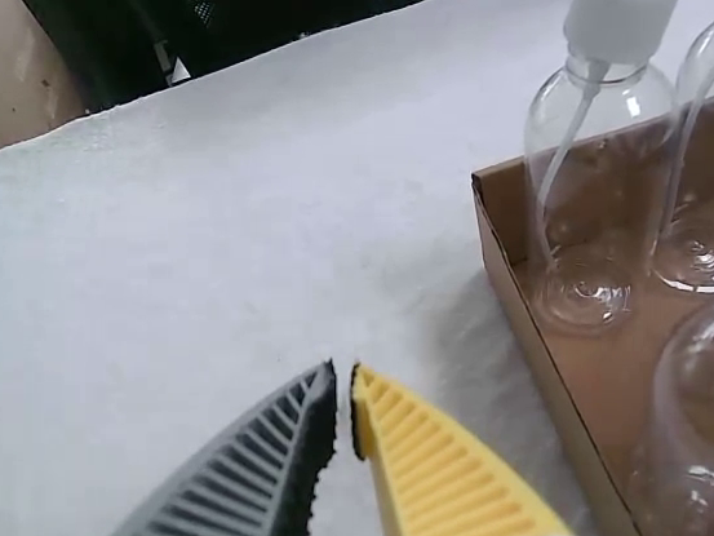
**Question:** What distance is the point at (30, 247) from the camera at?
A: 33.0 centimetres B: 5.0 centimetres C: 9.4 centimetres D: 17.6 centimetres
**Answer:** A: 33.0 centimetres

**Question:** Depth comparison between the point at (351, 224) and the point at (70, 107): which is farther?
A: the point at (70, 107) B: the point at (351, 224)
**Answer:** A: the point at (70, 107)

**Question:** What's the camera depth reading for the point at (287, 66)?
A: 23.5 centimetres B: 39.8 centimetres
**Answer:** B: 39.8 centimetres

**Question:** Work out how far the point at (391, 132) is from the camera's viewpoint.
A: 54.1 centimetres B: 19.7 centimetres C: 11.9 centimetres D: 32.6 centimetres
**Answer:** D: 32.6 centimetres

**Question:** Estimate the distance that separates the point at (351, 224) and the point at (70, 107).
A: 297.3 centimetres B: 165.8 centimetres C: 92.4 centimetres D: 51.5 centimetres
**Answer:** C: 92.4 centimetres

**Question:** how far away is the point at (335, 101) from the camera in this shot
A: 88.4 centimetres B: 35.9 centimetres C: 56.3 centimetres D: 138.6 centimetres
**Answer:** B: 35.9 centimetres

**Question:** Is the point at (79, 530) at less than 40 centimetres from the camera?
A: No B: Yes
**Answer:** B: Yes

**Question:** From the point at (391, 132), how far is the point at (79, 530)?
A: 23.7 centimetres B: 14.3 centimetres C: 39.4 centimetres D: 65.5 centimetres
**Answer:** A: 23.7 centimetres

